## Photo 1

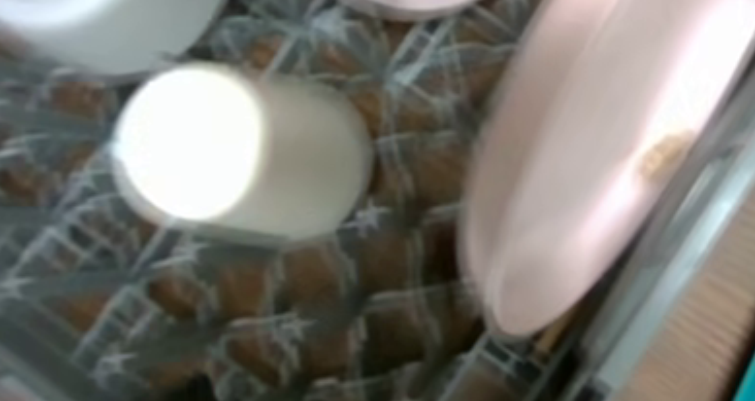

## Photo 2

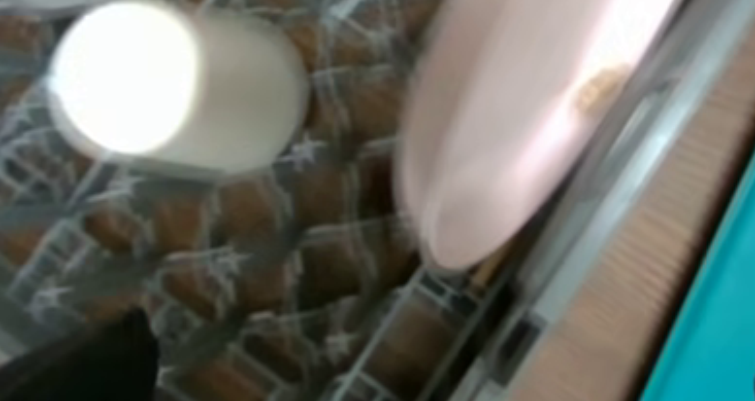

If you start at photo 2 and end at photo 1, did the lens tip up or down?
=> up
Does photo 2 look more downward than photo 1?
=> yes
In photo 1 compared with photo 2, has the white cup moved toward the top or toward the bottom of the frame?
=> toward the bottom
